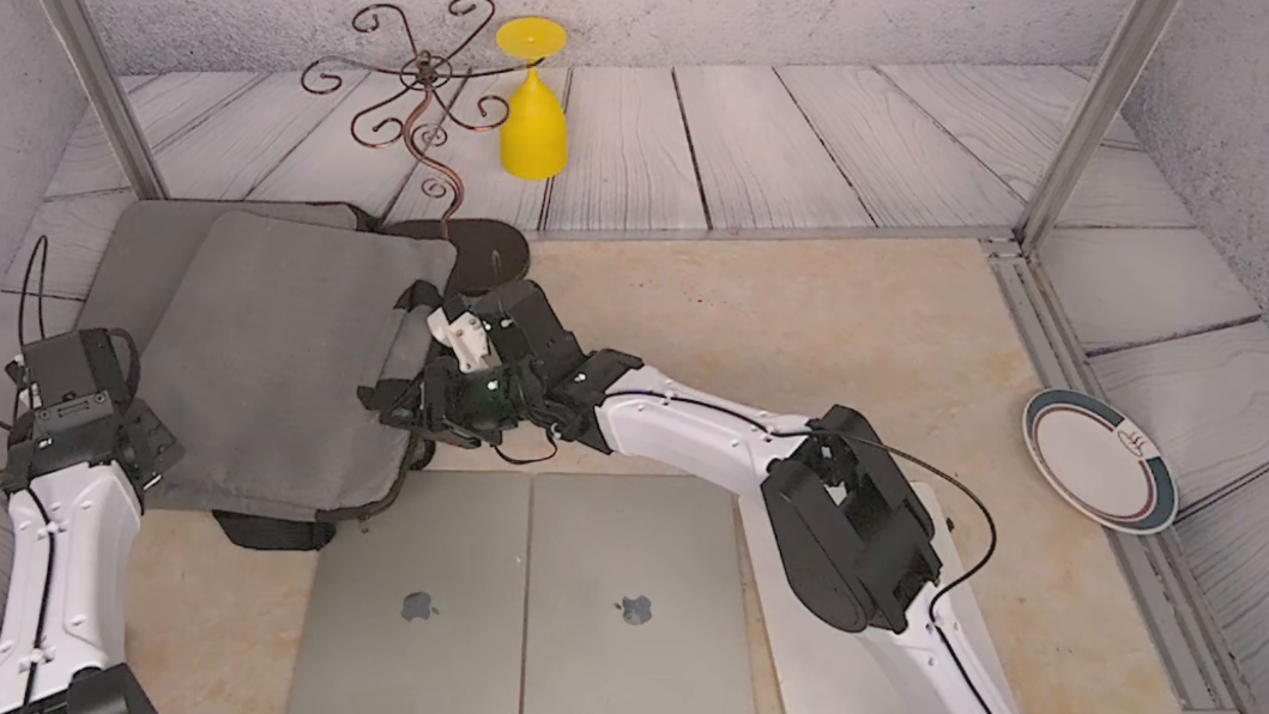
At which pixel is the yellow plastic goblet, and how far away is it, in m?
(532, 123), 1.010 m
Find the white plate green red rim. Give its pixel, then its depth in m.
(1100, 461), 1.022 m
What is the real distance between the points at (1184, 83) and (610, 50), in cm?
62.3
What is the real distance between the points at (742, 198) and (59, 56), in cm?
85.3
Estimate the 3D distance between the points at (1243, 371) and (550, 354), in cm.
70.3
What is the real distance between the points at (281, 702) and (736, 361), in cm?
62.9
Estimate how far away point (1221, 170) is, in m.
0.93
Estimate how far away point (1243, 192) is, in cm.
89.2
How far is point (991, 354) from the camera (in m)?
1.11
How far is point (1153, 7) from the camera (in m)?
0.98
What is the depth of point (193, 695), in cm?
84.8
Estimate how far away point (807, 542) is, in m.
0.57
